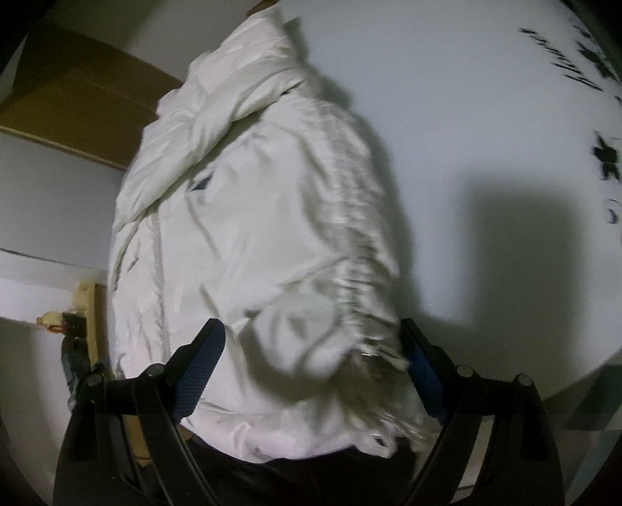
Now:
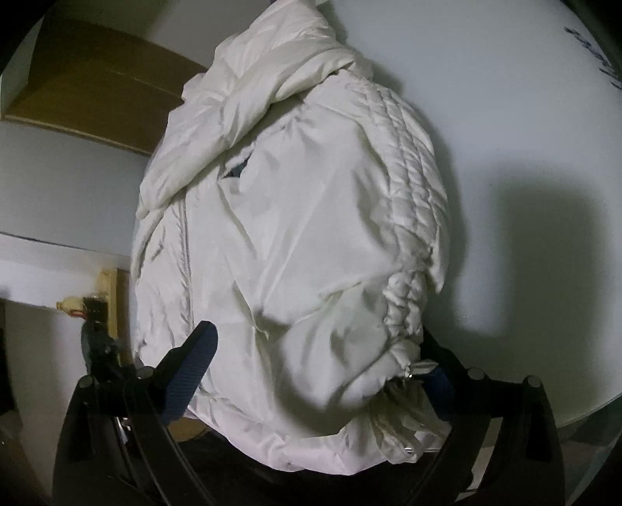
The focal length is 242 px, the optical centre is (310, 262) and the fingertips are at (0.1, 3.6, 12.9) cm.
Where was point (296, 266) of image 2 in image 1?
[255, 263]
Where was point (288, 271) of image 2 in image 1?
[248, 268]
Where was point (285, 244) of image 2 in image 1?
[244, 246]
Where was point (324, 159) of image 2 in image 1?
[274, 171]
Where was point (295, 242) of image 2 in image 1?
[252, 243]
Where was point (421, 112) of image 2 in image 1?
[365, 121]
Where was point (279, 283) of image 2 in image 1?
[241, 279]
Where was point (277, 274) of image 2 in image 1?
[238, 273]
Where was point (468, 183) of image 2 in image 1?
[409, 180]
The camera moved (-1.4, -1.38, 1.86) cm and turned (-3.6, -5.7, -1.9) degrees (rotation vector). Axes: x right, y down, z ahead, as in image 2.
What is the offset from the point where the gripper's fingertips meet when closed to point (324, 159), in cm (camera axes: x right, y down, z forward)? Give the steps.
Match in image 1: (274, 171)
Lens distortion: too large to triangulate
Depth by eye ≈ 11.1 cm
Right of the camera ≈ 0.6 cm
Down from the camera ≈ -5.0 cm
From the fingertips = (right, down, depth) − fingertips = (0.6, -5.0, 11.1) − (0.1, 3.6, 12.9) = (0.5, -8.6, -1.8) cm
Would the fingertips close on that exact spot? no
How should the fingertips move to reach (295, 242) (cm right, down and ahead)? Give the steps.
Match in image 1: (252, 243)
Lens distortion: too large to triangulate
Depth by eye ≈ 11.5 cm
Right of the camera = (x − centre x) × depth / focal length = (295 − 310) × 11.5 / 242 = -0.7 cm
Down from the camera = (y − centre y) × depth / focal length = (242 − 262) × 11.5 / 242 = -1.0 cm
From the fingertips = (right, down, depth) − fingertips = (-0.7, -1.0, 11.5) − (0.1, 3.6, 12.9) = (-0.8, -4.6, -1.4) cm
Would the fingertips close on that exact spot? no
